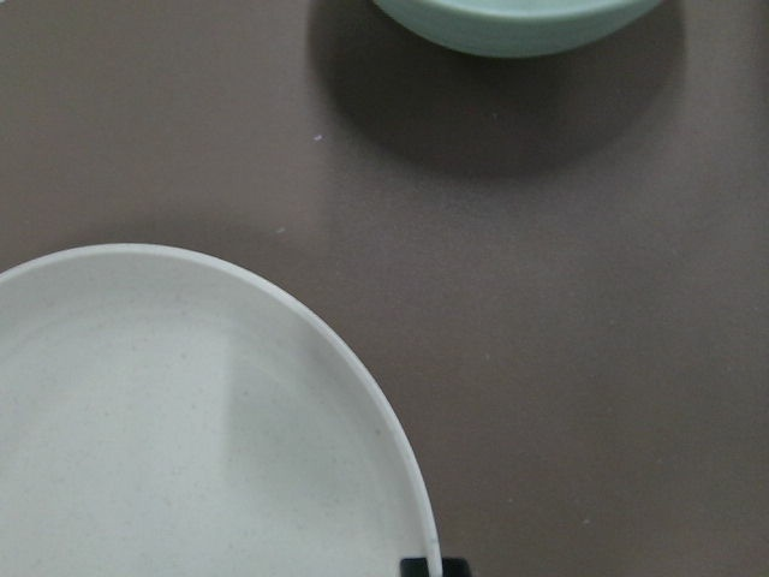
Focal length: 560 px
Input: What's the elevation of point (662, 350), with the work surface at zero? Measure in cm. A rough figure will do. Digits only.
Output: 0
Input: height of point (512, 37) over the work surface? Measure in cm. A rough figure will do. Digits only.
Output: 4
